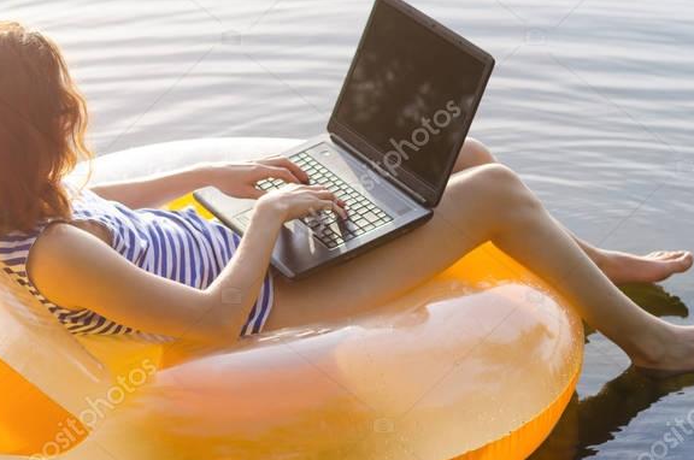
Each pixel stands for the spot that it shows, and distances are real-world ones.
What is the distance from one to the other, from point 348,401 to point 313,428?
93 mm

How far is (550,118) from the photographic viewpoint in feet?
15.7

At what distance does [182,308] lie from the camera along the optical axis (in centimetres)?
249

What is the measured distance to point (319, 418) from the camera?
103 inches

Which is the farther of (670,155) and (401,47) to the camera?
(670,155)

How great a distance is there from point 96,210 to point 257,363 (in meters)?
0.45

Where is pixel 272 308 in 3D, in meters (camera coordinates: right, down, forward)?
(-0.16, 0.17, 2.81)

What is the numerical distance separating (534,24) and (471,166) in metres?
2.62

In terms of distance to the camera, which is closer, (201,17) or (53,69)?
(53,69)

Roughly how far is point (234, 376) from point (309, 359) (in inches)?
6.2

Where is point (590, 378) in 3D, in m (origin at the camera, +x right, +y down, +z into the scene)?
(0.62, 0.38, 3.30)

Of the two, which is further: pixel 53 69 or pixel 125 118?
pixel 125 118

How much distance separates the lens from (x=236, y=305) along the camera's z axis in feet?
8.40

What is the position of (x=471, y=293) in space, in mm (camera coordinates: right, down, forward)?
(284, 144, 2939)

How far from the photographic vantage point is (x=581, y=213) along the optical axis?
161 inches

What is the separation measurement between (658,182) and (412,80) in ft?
5.16

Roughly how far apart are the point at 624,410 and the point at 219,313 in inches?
45.6

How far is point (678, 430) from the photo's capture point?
3.07 m

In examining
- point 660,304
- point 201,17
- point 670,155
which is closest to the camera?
point 660,304

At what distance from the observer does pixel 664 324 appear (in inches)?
128

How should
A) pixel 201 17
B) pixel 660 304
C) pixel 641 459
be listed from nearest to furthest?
pixel 641 459 → pixel 660 304 → pixel 201 17

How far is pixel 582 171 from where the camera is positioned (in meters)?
4.37

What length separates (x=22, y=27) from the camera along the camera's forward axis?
2.39 meters
